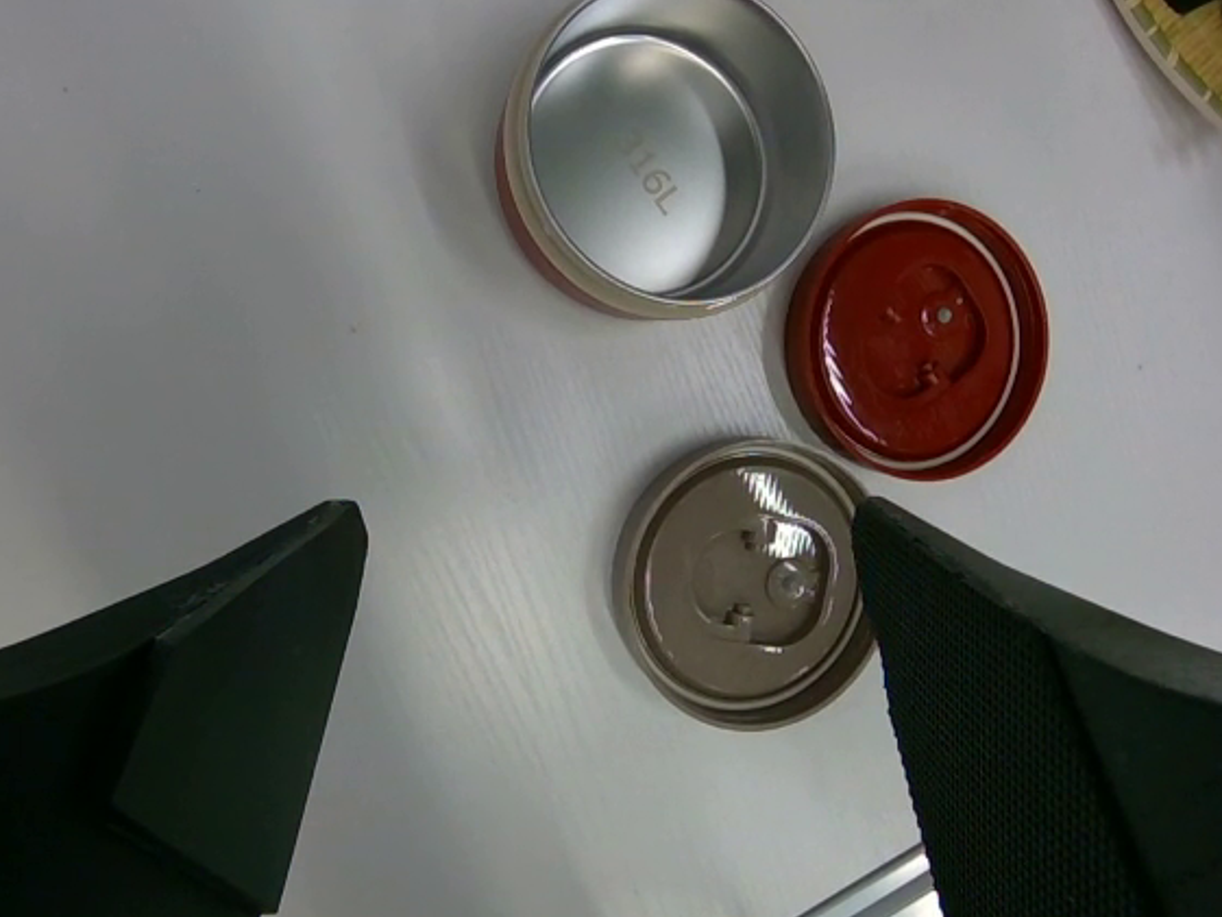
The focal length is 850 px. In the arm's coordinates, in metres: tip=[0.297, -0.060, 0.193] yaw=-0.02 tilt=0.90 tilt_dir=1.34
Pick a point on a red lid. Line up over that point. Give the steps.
Red lid: at (915, 338)
Spot straight below the gripper: (489, 464)
Gap right in the image ≈ 0.181 m
Gap up in the image ≈ 0.051 m
Image right, in the arm's axes = (cos(yaw), sin(yaw)) = (cos(-0.02), sin(-0.02)) = (1.000, -0.020)
Image up, in the arm's axes = (-sin(yaw), cos(yaw)) = (0.020, 1.000)
Move = gap right × image right + gap up × image up = 0.181 × (1.000, -0.020) + 0.051 × (0.020, 1.000) = (0.182, 0.047) m
Target = tip + move = (0.297, -0.060) + (0.182, 0.047) = (0.479, -0.013) m
Distance to move = √(0.182² + 0.047²) = 0.188 m
Lined up before moving (within 0.02 m)? 0.188 ≥ 0.02, so no
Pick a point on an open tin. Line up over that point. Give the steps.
Open tin: at (671, 147)
Spot straight below the gripper: (489, 464)
Gap right in the image ≈ 0.070 m
Gap up in the image ≈ 0.120 m
Image right, in the arm's axes = (cos(yaw), sin(yaw)) = (cos(-0.02), sin(-0.02)) = (1.000, -0.020)
Image up, in the arm's axes = (-sin(yaw), cos(yaw)) = (0.020, 1.000)
Move = gap right × image right + gap up × image up = 0.070 × (1.000, -0.020) + 0.120 × (0.020, 1.000) = (0.072, 0.119) m
Target = tip + move = (0.297, -0.060) + (0.072, 0.119) = (0.369, 0.059) m
Distance to move = √(0.072² + 0.119²) = 0.139 m
Lined up before moving (within 0.02 m)? 0.139 ≥ 0.02, so no
